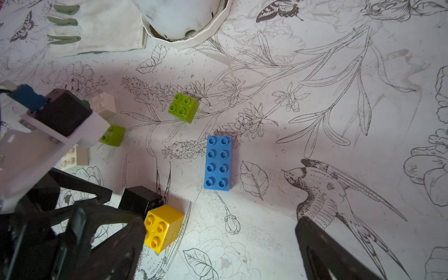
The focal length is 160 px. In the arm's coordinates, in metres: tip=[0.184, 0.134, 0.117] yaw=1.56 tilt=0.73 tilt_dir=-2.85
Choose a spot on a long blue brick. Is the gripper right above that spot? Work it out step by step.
Long blue brick: pixel (218, 162)
Spot straight below the gripper: (243, 200)
Offset right in the image: about -0.027 m
Offset up in the image: about 0.044 m
Image right, in the arm's axes = (cos(yaw), sin(yaw)) = (cos(1.56), sin(1.56)) = (0.011, 1.000)
Image up, in the arm's axes = (-sin(yaw), cos(yaw)) = (-1.000, 0.011)
Move = offset right * image right + offset up * image up = -0.027 * (0.011, 1.000) + 0.044 * (-1.000, 0.011) = (-0.044, -0.027) m
New position = tip + move = (0.184, 0.134) + (-0.044, -0.027) = (0.140, 0.107) m
Length of the move = sqrt((-0.044)^2 + (-0.027)^2) = 0.052 m
Lined up (within 0.02 m)? 0.052 >= 0.02, so no
